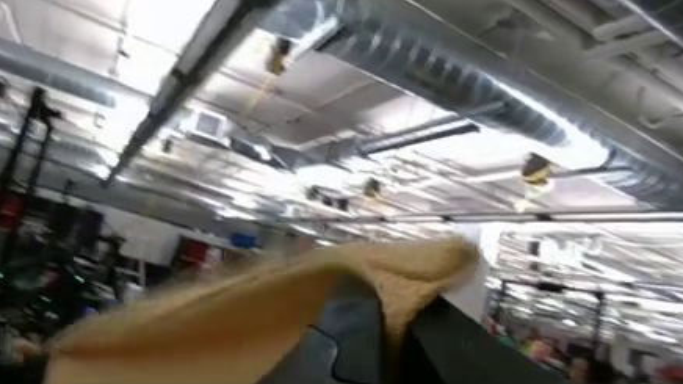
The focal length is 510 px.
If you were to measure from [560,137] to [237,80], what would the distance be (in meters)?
2.583

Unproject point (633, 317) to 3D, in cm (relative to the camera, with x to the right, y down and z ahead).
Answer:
(243.4, 104.8, 422.4)

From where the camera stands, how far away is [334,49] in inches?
116.45

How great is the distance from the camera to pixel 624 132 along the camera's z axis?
3.253 metres

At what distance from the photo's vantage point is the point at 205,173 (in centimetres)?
470.7

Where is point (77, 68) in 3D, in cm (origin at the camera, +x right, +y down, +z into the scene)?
(-224.1, -104.9, 420.5)

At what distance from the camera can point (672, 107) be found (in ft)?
9.944

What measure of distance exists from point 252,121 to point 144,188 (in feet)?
4.076

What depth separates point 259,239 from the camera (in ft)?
15.665

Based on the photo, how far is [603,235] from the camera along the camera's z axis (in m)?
4.437

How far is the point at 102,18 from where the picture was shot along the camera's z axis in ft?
12.035

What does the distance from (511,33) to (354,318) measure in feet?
10.388

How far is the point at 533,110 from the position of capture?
3.199 meters

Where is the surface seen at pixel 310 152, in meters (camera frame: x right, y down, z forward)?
(-0.306, -0.383, 4.979)

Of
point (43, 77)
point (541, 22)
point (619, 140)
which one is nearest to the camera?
point (541, 22)

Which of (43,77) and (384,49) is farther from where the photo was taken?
(43,77)

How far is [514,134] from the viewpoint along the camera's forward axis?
3.388 metres

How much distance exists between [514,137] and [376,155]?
1.559 metres

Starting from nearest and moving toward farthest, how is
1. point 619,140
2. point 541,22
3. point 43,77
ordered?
point 541,22 < point 619,140 < point 43,77

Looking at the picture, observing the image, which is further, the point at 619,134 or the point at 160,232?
the point at 160,232

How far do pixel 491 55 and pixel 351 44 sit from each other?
2.712ft

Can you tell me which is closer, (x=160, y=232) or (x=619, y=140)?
(x=619, y=140)

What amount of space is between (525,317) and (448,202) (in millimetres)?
1246
